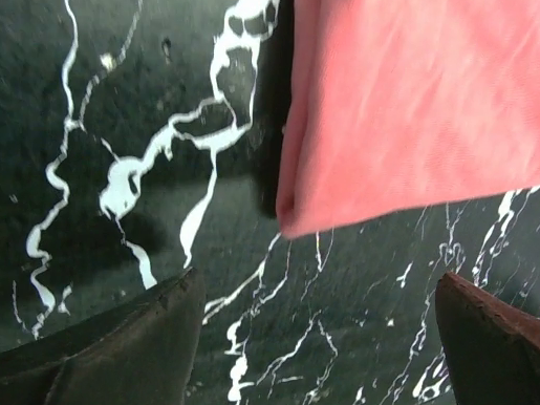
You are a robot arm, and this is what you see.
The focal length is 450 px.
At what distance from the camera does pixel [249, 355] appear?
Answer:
roughly 21.2 centimetres
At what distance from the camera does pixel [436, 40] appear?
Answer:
roughly 14.5 centimetres
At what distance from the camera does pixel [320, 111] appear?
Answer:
roughly 13.8 centimetres
